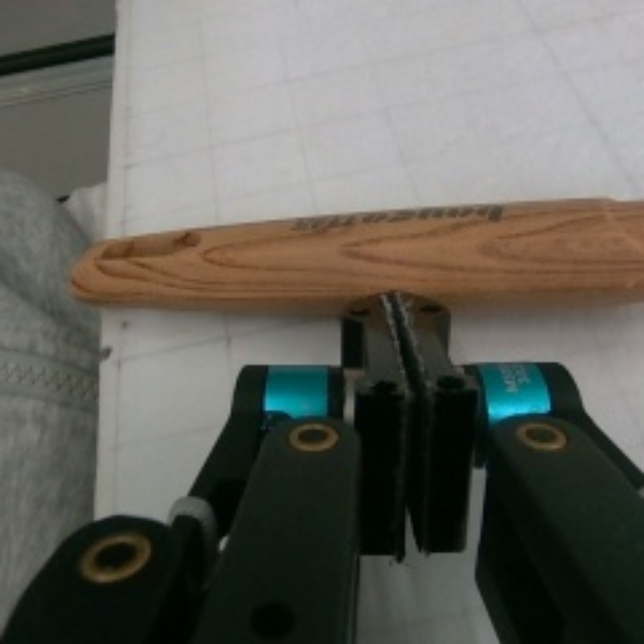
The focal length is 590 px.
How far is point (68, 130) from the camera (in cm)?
104.8
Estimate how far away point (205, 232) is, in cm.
12.2
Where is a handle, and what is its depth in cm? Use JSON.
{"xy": [393, 256], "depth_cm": 9.6}
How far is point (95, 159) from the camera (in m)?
1.000
